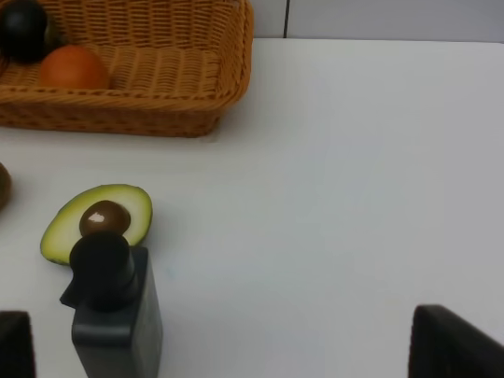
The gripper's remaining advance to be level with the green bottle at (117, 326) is 15.7 cm.
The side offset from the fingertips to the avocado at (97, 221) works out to 8.5 cm to the left.
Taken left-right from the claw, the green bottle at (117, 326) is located 5.1 cm to the left.
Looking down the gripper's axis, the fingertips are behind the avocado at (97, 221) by 28.9 cm.
